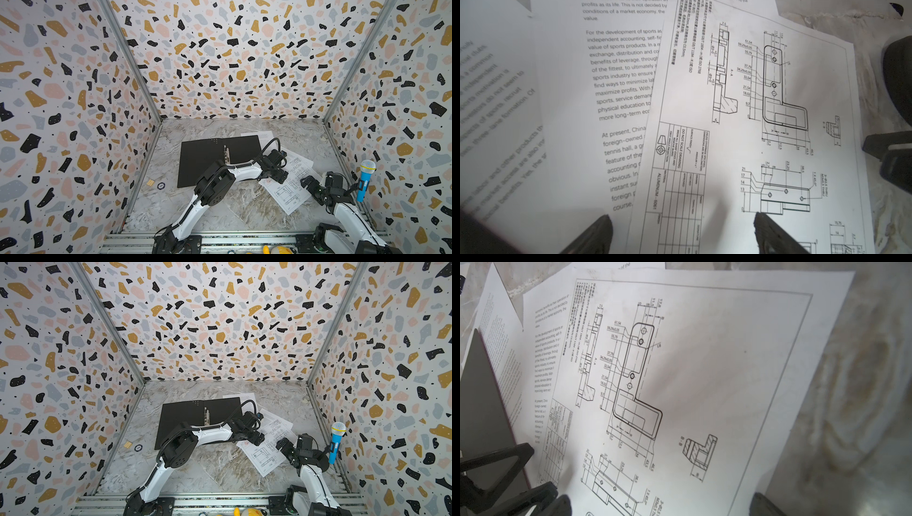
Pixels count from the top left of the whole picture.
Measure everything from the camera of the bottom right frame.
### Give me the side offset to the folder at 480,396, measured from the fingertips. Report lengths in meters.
left: 0.295 m

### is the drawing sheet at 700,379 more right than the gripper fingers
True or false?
true

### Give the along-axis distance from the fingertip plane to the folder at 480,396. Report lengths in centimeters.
~21.2 cm

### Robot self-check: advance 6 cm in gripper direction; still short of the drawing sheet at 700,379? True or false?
false

